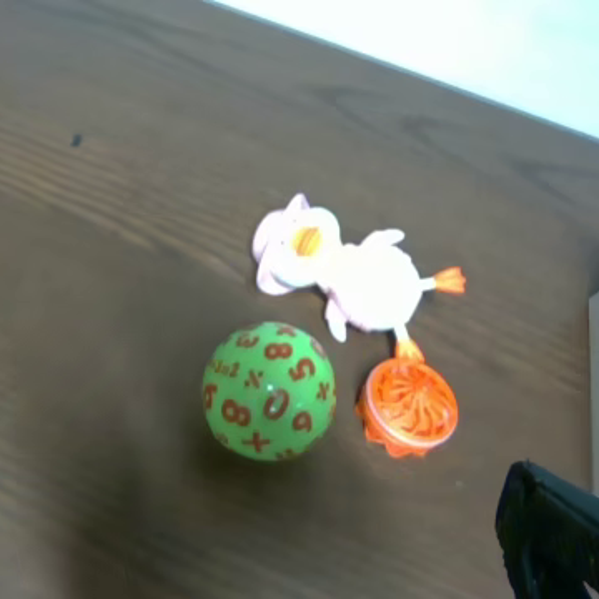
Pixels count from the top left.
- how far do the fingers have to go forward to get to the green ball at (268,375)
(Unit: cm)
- about 13 cm
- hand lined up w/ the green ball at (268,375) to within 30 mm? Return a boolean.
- false
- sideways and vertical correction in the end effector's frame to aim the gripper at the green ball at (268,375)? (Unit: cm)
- 2 cm right, then 6 cm down
